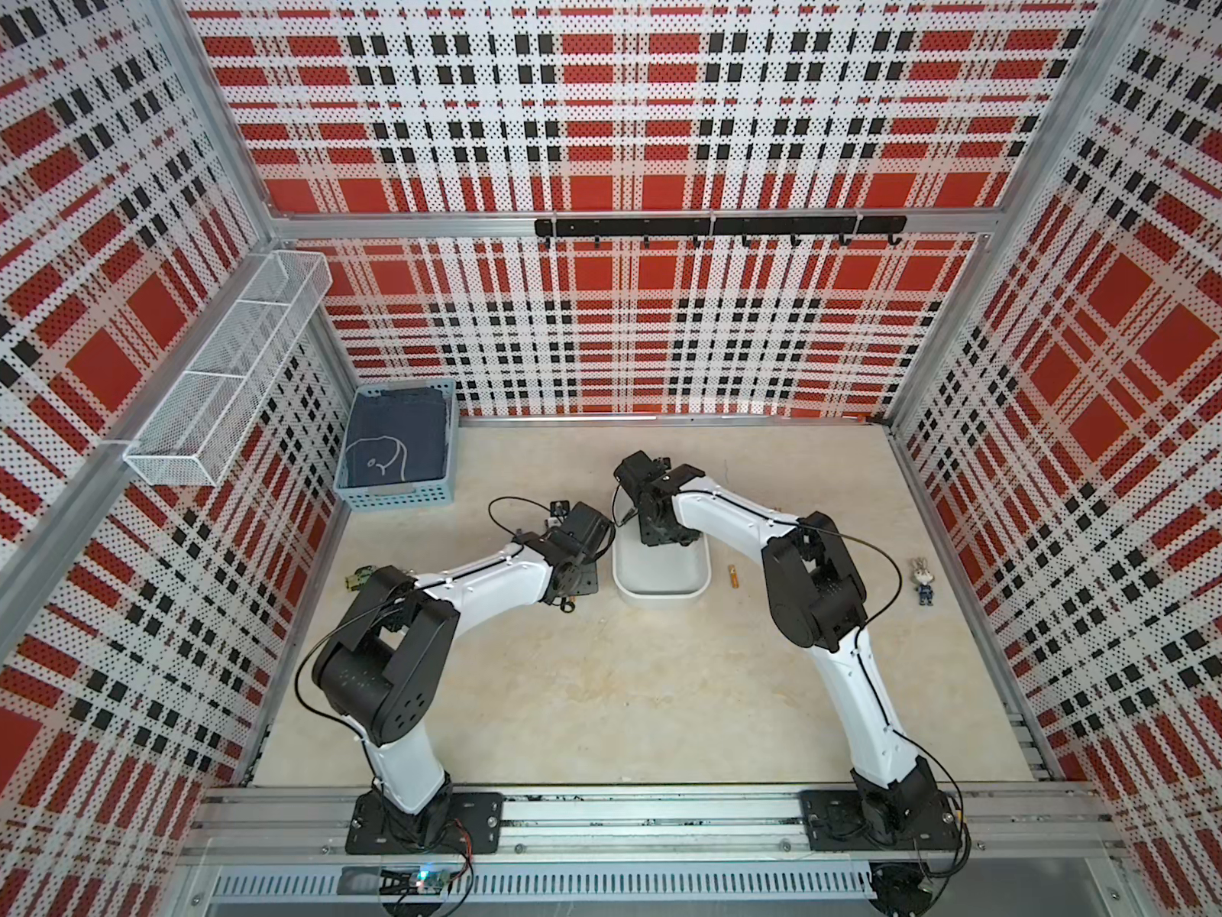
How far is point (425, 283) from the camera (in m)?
1.022
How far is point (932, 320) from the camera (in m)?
1.084
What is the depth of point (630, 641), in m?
0.912
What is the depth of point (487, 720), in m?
0.840
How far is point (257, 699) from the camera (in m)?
0.894
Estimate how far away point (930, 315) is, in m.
1.078
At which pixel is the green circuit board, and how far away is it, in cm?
(418, 879), 70.5 cm
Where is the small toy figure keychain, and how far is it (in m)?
(921, 576), 0.962 m
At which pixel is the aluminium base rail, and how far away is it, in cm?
(564, 853), 74.4 cm
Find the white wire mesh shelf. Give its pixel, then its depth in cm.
(192, 439), 69.4 cm
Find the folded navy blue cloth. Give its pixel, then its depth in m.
(396, 435), 1.098 m
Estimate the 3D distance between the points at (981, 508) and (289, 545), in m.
1.238
